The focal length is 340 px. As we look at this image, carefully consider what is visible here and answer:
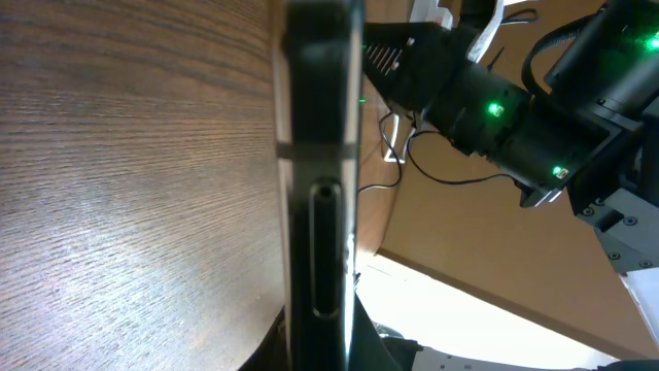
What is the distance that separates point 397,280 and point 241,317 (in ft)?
2.726

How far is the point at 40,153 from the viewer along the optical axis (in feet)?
0.364

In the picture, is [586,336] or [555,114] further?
[586,336]

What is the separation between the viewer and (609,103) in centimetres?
20.0

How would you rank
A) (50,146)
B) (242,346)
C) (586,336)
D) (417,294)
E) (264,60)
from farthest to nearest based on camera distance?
(417,294) > (586,336) > (242,346) > (264,60) > (50,146)

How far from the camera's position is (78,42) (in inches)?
4.40

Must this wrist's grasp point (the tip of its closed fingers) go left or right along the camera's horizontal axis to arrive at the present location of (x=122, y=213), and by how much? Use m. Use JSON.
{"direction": "left", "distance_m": 0.091}

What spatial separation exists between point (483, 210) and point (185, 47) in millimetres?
843

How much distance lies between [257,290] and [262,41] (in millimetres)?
202

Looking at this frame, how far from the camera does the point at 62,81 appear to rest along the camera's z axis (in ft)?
0.363

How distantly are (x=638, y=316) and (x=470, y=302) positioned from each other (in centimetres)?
36.3

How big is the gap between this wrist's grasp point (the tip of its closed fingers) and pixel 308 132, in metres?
0.061

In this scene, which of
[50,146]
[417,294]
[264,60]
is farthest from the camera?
[417,294]

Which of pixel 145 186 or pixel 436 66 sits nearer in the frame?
pixel 145 186

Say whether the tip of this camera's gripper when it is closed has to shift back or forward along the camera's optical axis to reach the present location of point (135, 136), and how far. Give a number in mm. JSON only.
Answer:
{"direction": "forward", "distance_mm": 46}

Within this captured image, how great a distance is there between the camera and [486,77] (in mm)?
234

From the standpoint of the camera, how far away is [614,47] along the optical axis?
0.617 feet

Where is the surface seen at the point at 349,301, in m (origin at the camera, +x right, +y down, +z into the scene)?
(0.003, 0.021, 0.061)

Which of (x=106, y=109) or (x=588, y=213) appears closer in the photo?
(x=106, y=109)

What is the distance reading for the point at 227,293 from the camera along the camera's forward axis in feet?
0.810

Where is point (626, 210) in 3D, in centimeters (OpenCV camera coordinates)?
(18.8, 1.6, 21.1)

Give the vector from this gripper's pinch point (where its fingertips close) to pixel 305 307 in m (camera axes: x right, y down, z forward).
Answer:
(-0.003, -0.012, -0.037)

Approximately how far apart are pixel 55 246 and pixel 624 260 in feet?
1.084

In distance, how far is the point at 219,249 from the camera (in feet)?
0.729

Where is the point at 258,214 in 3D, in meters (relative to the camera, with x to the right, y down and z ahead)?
(-0.055, 0.022, 0.256)

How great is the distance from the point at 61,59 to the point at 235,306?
0.682 feet

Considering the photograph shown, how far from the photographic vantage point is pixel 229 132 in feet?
0.643
